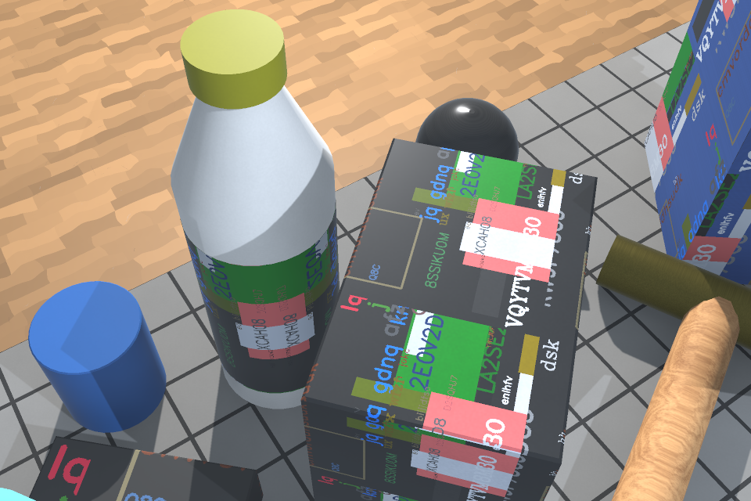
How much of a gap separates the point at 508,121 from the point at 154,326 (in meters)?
0.202

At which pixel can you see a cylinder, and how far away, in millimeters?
(98, 355), 314 millimeters

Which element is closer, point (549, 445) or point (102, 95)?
point (549, 445)

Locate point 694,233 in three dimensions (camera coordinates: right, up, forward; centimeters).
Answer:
(14.9, 0.8, 37.6)

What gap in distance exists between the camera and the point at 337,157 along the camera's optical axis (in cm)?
130.2

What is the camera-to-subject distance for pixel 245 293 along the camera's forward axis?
11.32 inches

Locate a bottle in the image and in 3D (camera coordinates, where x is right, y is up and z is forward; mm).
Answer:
(256, 207), at (-38, 14, 256)

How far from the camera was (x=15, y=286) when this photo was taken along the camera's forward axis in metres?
1.141

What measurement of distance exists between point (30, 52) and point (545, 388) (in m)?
1.482

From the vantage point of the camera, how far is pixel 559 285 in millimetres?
210

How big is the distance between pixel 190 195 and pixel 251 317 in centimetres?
6.0

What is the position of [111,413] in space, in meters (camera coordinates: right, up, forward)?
(-0.111, -0.068, 0.338)

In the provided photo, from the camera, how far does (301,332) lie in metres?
0.315

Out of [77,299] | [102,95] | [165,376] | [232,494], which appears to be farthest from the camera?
[102,95]

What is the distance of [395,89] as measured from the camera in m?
1.405

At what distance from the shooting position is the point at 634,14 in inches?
60.76

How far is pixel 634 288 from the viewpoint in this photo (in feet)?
1.251

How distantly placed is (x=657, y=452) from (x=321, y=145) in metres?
0.182
